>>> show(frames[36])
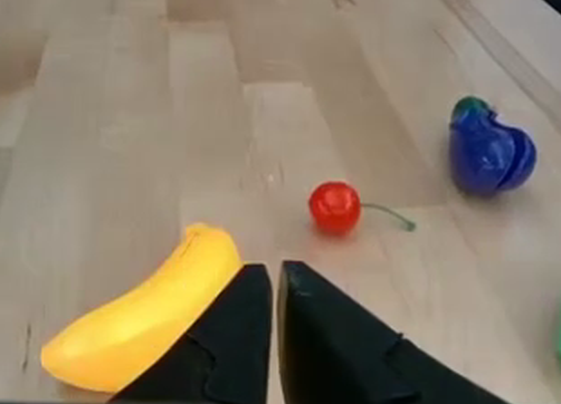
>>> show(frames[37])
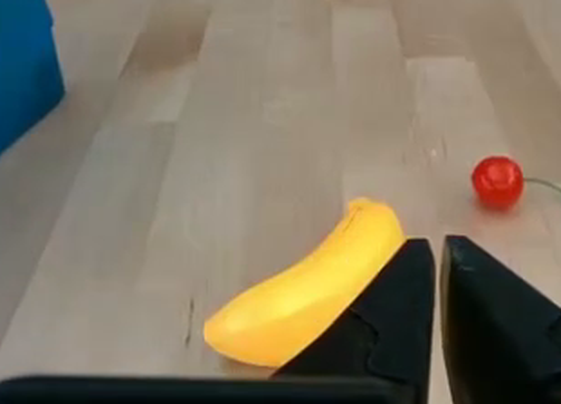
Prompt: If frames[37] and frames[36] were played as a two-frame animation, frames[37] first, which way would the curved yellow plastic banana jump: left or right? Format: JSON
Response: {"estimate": "left"}

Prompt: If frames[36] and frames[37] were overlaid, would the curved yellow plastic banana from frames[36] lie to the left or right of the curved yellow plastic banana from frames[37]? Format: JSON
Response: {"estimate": "left"}

